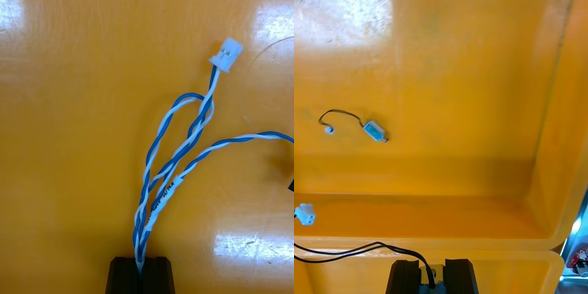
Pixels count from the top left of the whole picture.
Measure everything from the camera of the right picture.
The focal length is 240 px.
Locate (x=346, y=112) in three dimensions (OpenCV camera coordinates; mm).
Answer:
(-97, -35, 246)

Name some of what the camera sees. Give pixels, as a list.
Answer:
- thin black cable (354, 250)

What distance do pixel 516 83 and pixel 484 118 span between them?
46 millimetres

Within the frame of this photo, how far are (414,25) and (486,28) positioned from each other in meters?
0.065

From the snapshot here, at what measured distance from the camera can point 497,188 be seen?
29.0 centimetres

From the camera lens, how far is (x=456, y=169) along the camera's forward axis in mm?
278

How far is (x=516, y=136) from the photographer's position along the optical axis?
265 millimetres

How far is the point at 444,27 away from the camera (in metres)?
0.220

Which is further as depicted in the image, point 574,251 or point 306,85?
point 574,251

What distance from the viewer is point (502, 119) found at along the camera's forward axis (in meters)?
0.257

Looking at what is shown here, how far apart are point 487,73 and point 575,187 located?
0.438ft

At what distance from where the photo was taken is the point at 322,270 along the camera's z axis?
13.16 inches

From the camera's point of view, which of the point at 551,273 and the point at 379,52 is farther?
the point at 551,273

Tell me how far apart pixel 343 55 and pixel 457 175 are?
17.2 centimetres

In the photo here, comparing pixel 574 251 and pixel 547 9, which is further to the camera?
pixel 574 251

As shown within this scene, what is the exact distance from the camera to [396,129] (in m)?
0.256

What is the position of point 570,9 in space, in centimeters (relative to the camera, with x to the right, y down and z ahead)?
(11.4, -12.2, 21.8)

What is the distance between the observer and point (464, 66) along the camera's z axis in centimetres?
23.4
